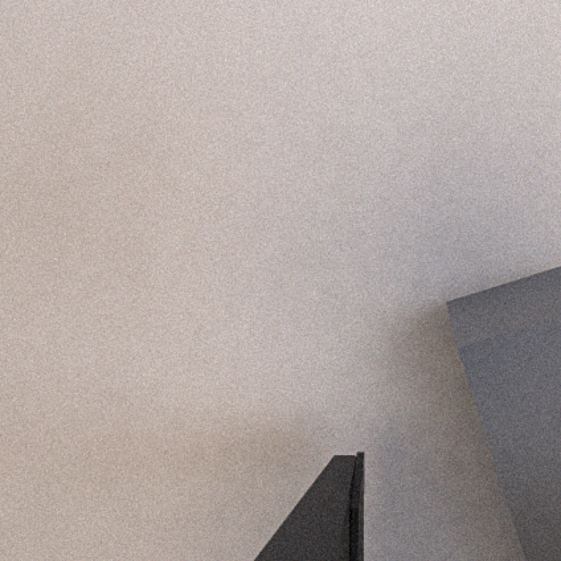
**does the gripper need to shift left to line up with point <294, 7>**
yep

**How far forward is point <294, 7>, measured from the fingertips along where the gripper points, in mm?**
28

